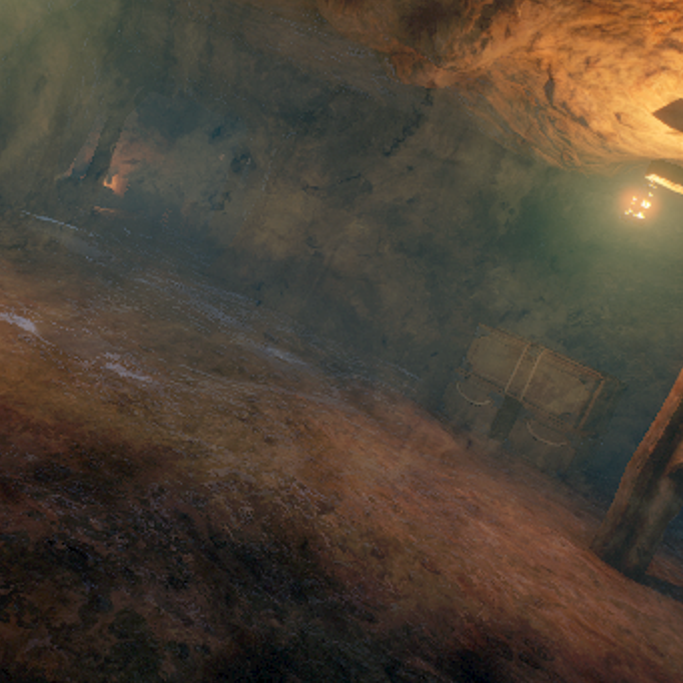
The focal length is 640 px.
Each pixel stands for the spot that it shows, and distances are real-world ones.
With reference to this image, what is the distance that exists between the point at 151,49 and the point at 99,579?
43.5 ft

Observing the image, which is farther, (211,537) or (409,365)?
(409,365)

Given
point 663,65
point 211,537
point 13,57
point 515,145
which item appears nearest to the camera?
point 211,537

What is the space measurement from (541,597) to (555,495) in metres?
3.92

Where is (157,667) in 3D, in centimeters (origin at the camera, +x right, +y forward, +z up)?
(-91, 317, -156)

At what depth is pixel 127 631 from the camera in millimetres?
3247

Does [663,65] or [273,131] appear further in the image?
[273,131]

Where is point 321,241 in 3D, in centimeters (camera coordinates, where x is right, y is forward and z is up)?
(-55, 1520, 243)

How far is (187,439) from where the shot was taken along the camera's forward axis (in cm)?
560

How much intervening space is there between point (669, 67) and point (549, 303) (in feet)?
29.9

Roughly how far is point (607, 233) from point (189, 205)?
13.7 metres

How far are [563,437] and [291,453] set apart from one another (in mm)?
5921

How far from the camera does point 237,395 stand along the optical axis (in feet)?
23.4

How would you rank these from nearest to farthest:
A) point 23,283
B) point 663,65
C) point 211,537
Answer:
point 211,537, point 663,65, point 23,283

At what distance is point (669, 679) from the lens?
5.87 metres

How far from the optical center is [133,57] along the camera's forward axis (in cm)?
1551

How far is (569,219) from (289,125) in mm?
6525

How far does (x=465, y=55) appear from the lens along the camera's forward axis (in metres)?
7.33

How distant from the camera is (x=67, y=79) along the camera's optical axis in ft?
42.9

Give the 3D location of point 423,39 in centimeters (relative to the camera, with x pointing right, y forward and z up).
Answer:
(96, 764, 367)

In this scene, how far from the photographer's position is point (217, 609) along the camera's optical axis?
12.3 feet

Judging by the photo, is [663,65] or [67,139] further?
[67,139]

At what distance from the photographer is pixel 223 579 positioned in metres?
4.10
